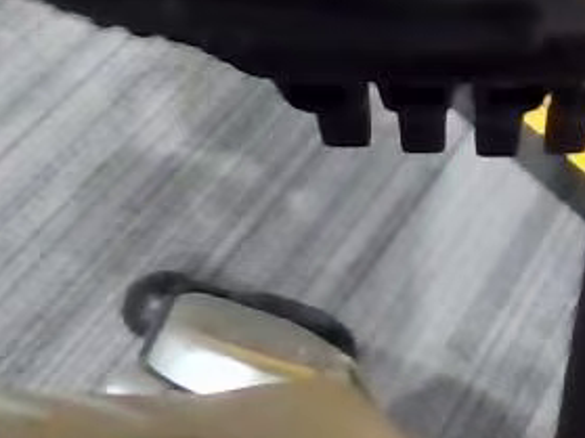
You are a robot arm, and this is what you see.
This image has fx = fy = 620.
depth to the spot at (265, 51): 76 mm
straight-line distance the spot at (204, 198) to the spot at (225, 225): 30 mm
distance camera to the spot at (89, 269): 594 mm
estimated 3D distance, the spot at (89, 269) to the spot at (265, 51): 546 mm
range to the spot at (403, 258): 607 mm
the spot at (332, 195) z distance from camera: 606 mm
